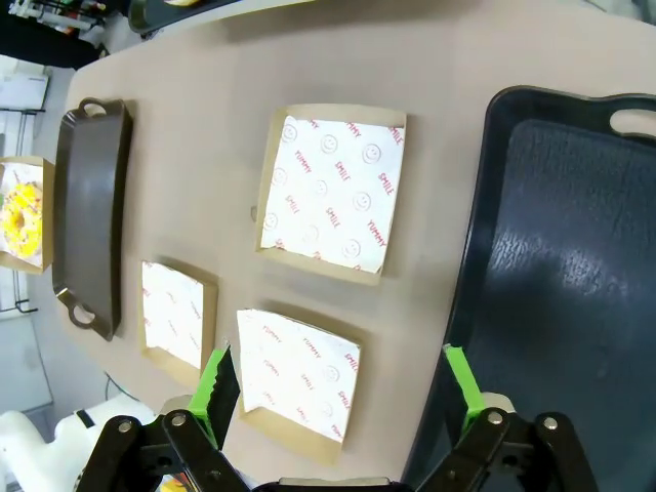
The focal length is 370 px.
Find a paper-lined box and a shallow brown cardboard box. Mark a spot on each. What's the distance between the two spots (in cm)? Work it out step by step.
Paper-lined box: at (333, 159), depth ≈ 34.4 cm
Shallow brown cardboard box: at (365, 115), depth ≈ 32.2 cm
Gap across the image ≈ 4.7 cm
Depth gap = 34.4 - 32.2 = 2.2 cm
Straight-line distance = sqrt(gap across the image^2 + depth gap^2) = sqrt(4.7^2 + 2.2^2) = 5.2 cm
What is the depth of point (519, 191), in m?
0.266
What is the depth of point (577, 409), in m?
0.251
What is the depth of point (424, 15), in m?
0.286
